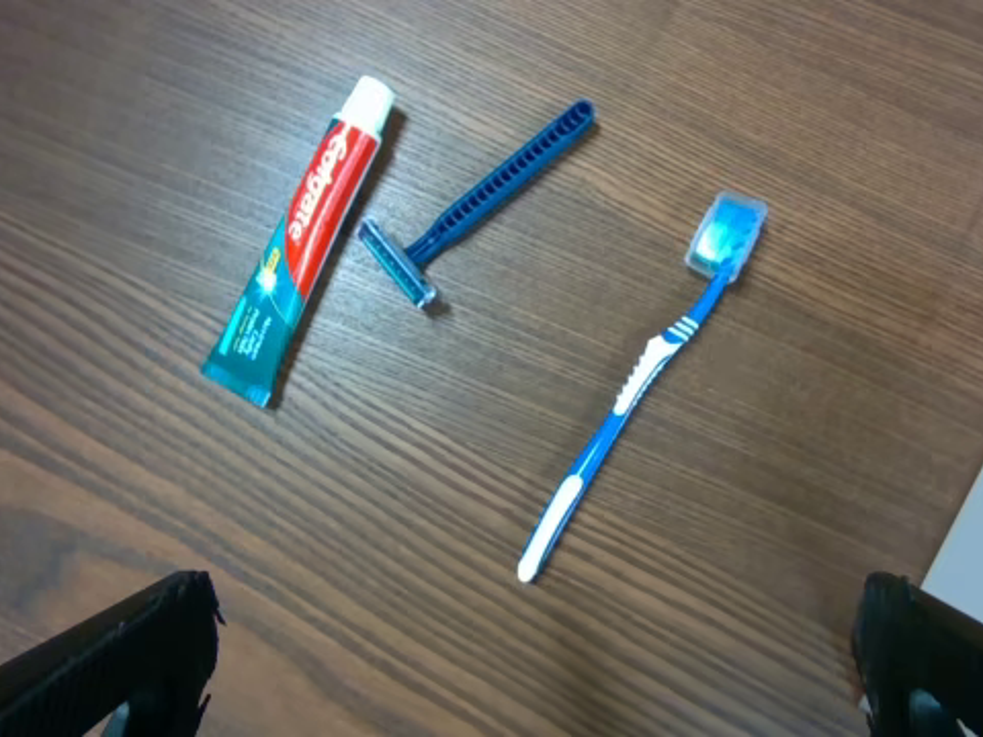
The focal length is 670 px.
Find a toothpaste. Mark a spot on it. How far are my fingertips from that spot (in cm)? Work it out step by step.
Where the fingertips would meet: pixel (532, 606), depth ≈ 9.5 cm
Toothpaste: pixel (244, 359), depth ≈ 27.9 cm
Ahead = object depth − fingertip depth = 27.9 − 9.5 = 18.4 cm
Right of the fingertips ≈ -12.3 cm
Down from the fingertips ≈ -3.9 cm
Distance = √(ahead² + right² + down²) = √(18.4² + (-12.3)² + (-3.9)²) = 22.5 cm
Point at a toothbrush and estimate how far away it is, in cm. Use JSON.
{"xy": [732, 224], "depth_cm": 27.8}
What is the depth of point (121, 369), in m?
0.289
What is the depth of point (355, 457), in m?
0.285
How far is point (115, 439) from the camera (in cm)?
28.7
